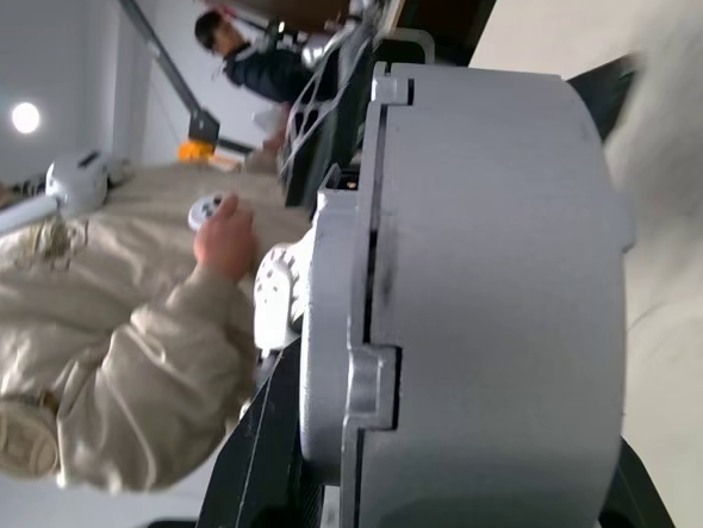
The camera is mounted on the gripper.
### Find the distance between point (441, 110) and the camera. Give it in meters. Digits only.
0.065

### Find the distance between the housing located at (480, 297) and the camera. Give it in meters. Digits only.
0.055

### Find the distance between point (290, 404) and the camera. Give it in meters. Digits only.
0.070

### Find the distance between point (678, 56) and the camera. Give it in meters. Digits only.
0.230

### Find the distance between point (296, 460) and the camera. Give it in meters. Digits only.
0.063

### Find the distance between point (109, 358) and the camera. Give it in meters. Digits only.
0.514

